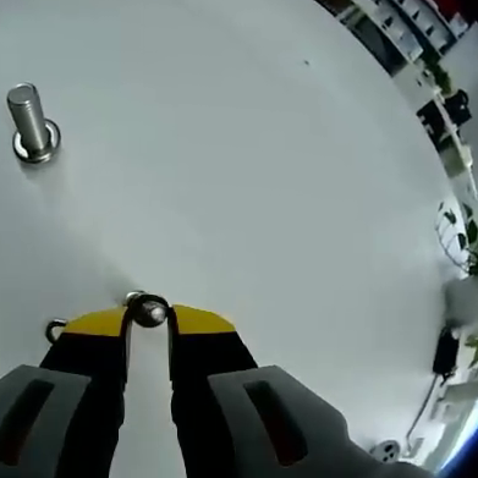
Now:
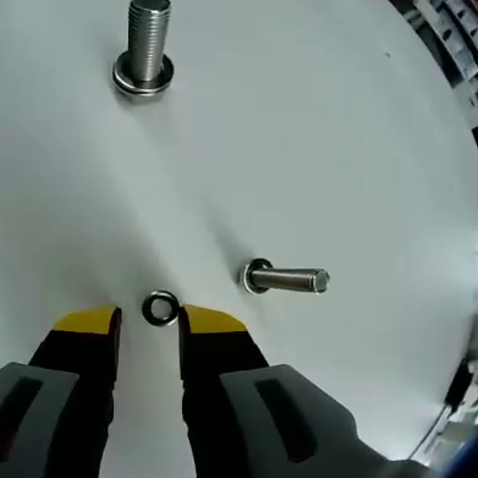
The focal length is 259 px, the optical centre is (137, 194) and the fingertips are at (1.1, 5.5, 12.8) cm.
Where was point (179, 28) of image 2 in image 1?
[84, 79]
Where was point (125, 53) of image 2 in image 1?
[17, 131]
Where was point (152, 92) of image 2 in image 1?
[45, 158]
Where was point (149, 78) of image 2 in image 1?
[41, 147]
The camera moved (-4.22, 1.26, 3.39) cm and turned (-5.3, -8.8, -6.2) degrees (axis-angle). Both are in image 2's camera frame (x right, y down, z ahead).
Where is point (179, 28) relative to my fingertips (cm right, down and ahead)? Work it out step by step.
In image 1: (84, 79)
Lens distortion: too large to triangulate
Estimated depth ≈ 17.6 cm
Right of the camera ≈ 3.3 cm
Down from the camera ≈ -13.4 cm
From the fingertips = (right, down, depth) - fingertips = (3.3, -13.4, 17.6) - (1.1, 5.5, 12.8) = (2.2, -18.9, 4.8) cm
Would closing now pinch that exact spot? no
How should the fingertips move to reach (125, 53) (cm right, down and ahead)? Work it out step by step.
In image 1: (17, 131)
Lens distortion: too large to triangulate
Estimated depth ≈ 14.0 cm
Right of the camera ≈ -0.7 cm
Down from the camera ≈ -8.5 cm
From the fingertips = (right, down, depth) - fingertips = (-0.7, -8.5, 14.0) - (1.1, 5.5, 12.8) = (-1.8, -14.0, 1.2) cm
Would closing now pinch that exact spot? no
